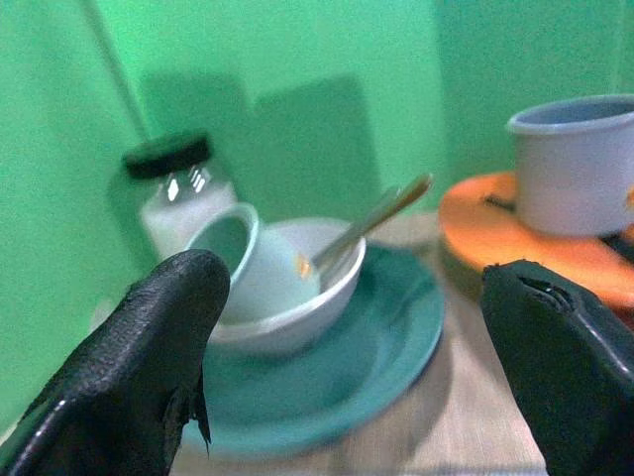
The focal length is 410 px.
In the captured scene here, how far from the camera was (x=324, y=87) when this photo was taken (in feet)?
1.385

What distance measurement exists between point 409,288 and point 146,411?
261 millimetres

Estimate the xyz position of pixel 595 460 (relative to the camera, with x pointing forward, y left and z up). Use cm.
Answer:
(6.2, -4.3, -3.4)

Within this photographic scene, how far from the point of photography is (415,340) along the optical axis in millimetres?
254

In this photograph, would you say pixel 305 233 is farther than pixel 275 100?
No

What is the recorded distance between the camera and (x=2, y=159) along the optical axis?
0.327 metres

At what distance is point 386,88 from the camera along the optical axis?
416mm

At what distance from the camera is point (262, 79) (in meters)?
0.426

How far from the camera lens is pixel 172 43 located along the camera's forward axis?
0.423m

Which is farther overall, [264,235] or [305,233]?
[305,233]

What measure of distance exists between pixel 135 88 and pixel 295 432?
406 millimetres

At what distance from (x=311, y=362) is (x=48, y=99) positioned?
0.339 meters

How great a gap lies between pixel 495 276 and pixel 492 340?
1.5 cm

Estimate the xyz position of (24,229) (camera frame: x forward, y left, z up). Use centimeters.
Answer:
(33.6, 24.9, 0.8)

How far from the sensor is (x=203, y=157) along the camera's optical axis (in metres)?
0.405

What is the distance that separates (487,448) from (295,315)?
0.124m

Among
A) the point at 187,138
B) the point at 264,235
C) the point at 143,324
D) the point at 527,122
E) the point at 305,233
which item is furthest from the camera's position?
the point at 187,138

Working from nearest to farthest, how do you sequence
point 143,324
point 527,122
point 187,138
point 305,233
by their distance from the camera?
point 143,324, point 527,122, point 305,233, point 187,138

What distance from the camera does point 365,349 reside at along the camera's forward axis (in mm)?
285

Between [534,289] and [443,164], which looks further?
[443,164]

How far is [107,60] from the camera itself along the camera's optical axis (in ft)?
1.433

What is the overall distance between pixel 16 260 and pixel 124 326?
341 millimetres

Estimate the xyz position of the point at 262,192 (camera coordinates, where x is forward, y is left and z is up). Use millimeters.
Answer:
(478, 70, 54)
